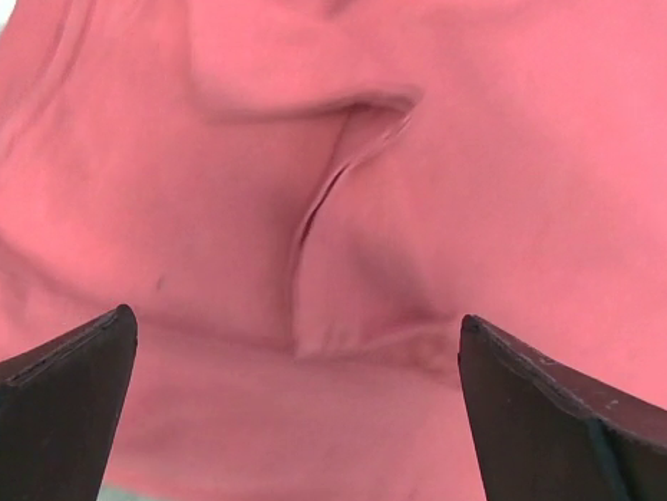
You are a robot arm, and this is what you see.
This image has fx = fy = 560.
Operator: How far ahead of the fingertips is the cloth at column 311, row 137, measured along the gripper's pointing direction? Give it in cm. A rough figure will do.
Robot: About 10 cm, forward only.
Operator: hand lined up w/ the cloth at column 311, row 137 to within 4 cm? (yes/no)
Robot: Yes
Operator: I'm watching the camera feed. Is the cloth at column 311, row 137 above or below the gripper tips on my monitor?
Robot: In the image, the cloth at column 311, row 137 is above the gripper tips.
